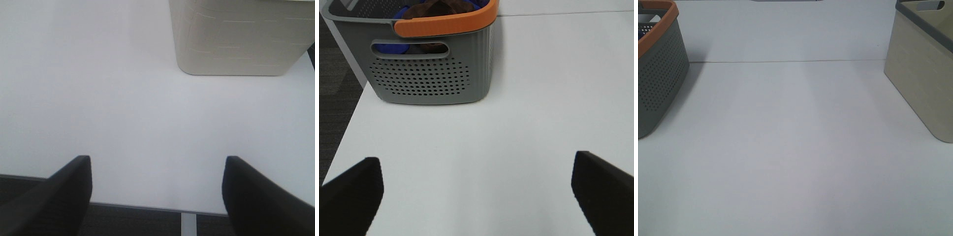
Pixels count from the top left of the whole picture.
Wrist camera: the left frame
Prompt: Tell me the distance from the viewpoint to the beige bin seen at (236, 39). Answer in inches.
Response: 14.9 in

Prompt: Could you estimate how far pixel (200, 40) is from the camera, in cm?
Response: 37.8 cm

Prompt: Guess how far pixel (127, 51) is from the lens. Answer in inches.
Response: 18.9 in

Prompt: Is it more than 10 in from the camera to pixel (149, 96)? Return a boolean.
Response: True

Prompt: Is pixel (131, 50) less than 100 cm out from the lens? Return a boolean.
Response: True

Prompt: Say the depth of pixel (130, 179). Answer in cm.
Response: 34.5 cm

